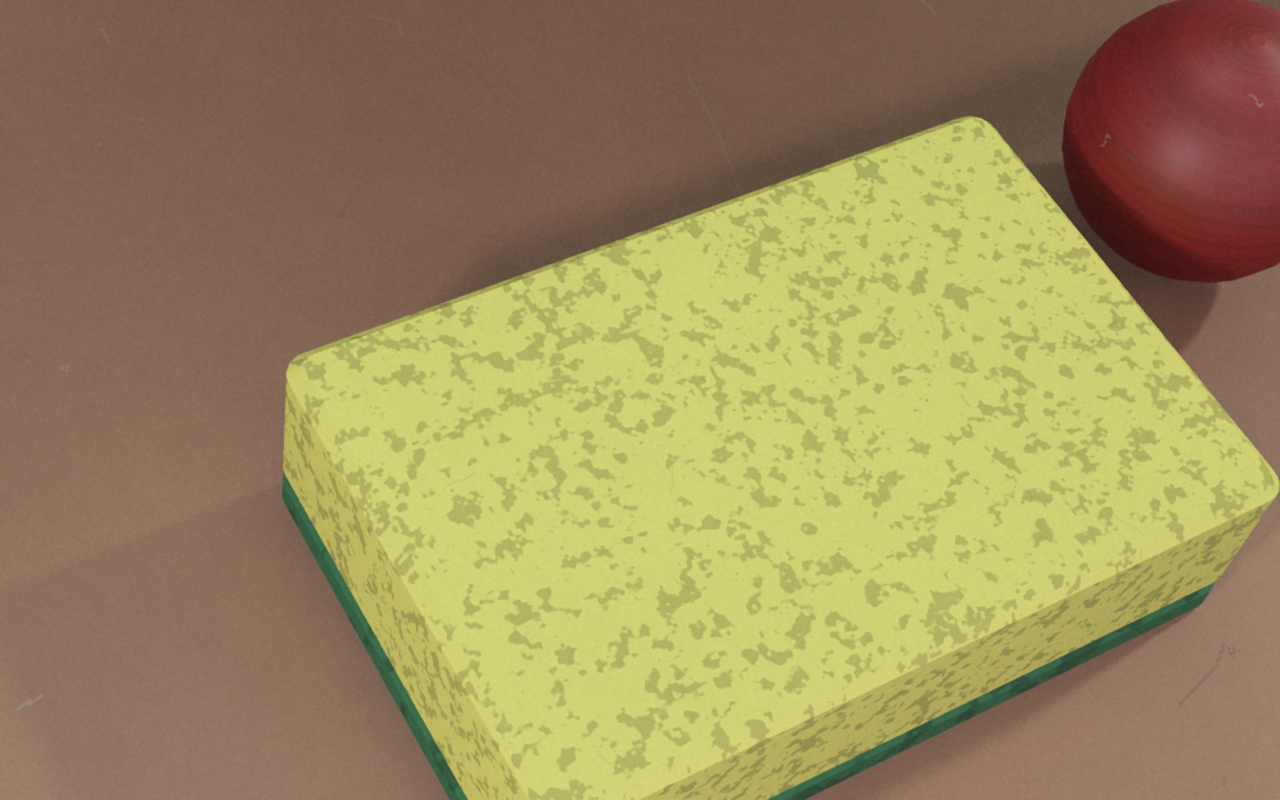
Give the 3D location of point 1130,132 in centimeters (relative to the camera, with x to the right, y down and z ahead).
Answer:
(7.1, -3.8, 32.7)

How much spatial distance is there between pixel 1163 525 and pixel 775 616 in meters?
0.054

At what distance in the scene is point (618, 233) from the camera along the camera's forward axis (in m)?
0.343

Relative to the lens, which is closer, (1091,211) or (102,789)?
(102,789)

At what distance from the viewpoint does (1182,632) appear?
1.037 ft

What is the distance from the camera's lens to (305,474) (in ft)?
0.955

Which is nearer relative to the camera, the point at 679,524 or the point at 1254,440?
the point at 679,524

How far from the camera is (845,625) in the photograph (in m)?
0.272

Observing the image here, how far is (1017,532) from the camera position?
0.284 meters

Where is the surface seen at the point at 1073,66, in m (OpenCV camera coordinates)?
(0.072, -0.056, 0.378)

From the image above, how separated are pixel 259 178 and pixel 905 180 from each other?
0.316 ft

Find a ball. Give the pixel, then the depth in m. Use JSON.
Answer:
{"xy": [1182, 140], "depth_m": 0.323}

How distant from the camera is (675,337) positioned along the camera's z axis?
11.57 inches

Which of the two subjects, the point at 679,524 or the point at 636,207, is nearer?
the point at 679,524

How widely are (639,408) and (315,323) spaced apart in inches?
2.41

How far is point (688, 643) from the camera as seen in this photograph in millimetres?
268

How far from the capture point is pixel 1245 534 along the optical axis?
302 mm

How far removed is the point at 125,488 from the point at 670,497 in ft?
0.252
